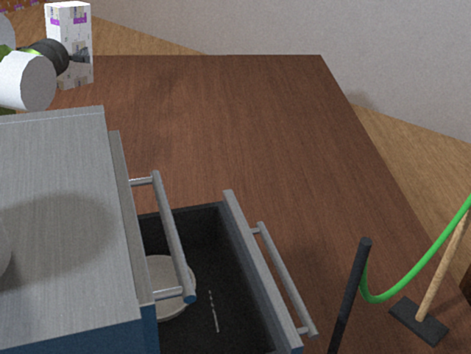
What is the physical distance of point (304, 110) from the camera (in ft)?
5.147

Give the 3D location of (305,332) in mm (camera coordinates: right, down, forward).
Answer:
(70, 156, 478)

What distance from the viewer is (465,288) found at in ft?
5.113

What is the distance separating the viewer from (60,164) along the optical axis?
0.412 meters

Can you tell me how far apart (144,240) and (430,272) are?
0.719 m

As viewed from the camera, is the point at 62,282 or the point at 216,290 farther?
the point at 216,290

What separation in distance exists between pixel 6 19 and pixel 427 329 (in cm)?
92.9

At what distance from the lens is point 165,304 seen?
1.782 ft

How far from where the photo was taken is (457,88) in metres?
2.801

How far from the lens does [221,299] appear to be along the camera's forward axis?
558mm

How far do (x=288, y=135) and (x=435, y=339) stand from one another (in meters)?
0.735

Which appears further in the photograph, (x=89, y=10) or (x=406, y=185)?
(x=406, y=185)

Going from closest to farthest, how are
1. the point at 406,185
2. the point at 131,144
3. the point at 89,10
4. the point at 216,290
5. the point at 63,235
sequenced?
the point at 63,235
the point at 216,290
the point at 89,10
the point at 131,144
the point at 406,185

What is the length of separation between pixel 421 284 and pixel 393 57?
2.217 meters

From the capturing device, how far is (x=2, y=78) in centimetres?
75.8

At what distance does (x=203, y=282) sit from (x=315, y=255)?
538 mm

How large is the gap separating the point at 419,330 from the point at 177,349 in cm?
58.8

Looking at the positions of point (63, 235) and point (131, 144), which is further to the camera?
point (131, 144)

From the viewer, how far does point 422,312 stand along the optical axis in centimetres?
90.5

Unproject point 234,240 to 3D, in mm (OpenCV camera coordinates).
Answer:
(-1, 72, 539)

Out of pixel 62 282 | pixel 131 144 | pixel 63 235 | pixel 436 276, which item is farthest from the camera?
pixel 131 144

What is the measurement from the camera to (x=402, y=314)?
93.4cm

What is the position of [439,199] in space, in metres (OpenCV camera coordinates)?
(1.066, 0.117, 2.482)
